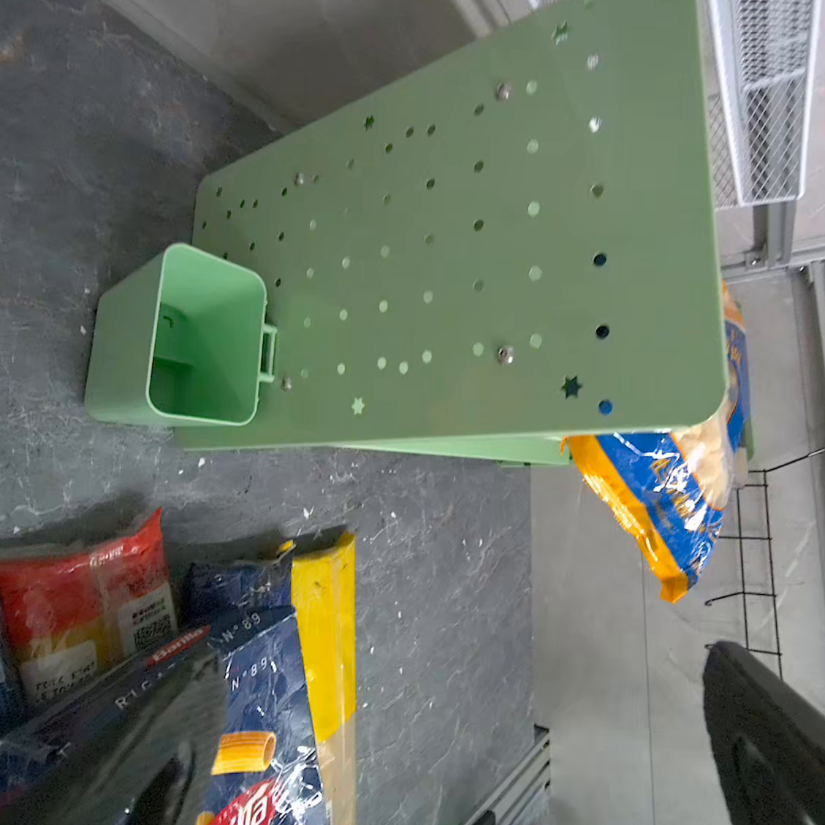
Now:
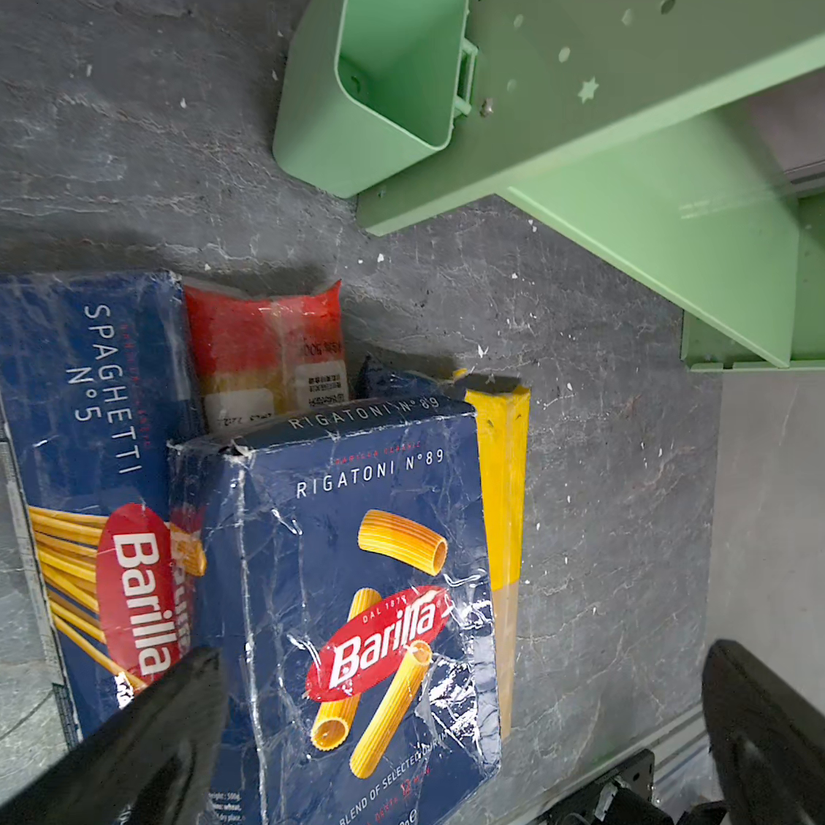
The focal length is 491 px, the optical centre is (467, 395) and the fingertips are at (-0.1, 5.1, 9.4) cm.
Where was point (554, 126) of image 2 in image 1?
[338, 423]
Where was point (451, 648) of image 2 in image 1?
out of view
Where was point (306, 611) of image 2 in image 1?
out of view
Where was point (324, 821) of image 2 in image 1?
out of view
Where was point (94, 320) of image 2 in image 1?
out of view
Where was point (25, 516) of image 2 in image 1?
out of view
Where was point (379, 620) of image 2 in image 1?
out of view
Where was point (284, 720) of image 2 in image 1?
out of view
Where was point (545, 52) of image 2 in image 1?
[329, 359]
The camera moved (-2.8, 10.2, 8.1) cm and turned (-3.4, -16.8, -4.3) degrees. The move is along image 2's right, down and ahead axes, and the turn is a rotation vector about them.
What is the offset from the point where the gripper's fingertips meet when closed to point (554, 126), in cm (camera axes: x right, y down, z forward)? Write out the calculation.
Match in image 1: (338, 423)
Lens distortion: small, but non-square pixels can throw off triangulation
Estimated depth ~ 20.9 cm
Right of the camera ~ 3.7 cm
Down from the camera ~ -10.7 cm
From the fingertips = (right, down, depth) - fingertips = (3.7, -10.7, 20.9) - (-0.1, 5.1, 9.4) = (3.8, -15.8, 11.5) cm
Between the fingers? no
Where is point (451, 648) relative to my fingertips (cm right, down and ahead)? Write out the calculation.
Match in image 1: out of view, so can't triangulate
Estimated depth ~ 27.0 cm
Right of the camera ~ -0.9 cm
Down from the camera ~ 13.0 cm
From the fingertips = (right, down, depth) - fingertips = (-0.9, 13.0, 27.0) - (-0.1, 5.1, 9.4) = (-0.8, 7.9, 17.6) cm
Between the fingers? no
